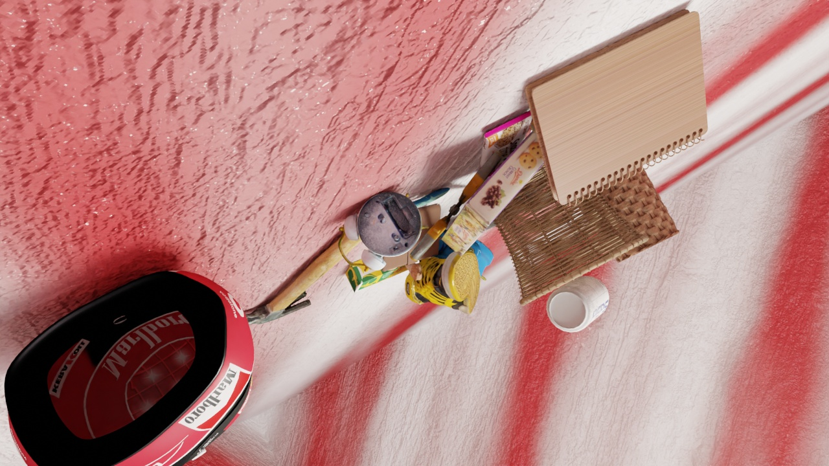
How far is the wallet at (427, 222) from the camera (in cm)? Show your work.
Edges: (436, 204), (392, 268)
True span ≈ 12.2 cm
Span in pixels = √((436 - 392)² + (268 - 204)²) = 78 px
Focal length ≈ 590 px
Distance = focal length × true span / span in pixels = 590 × 12.2 / 78 = 92.3 cm
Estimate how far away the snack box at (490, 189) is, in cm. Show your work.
Edges: (540, 145), (448, 245)
True span ≈ 18.3 cm
Span in pixels = √((540 - 448)² + (245 - 145)²) = 136 px
Distance = focal length × true span / span in pixels = 590 × 18.3 / 136 = 79.4 cm
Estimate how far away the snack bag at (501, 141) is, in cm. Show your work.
Edges: (531, 116), (477, 171)
True span ≈ 10.5 cm
Span in pixels = √((531 - 477)² + (171 - 116)²) = 77 px
Distance = focal length × true span / span in pixels = 590 × 10.5 / 77 = 80.5 cm
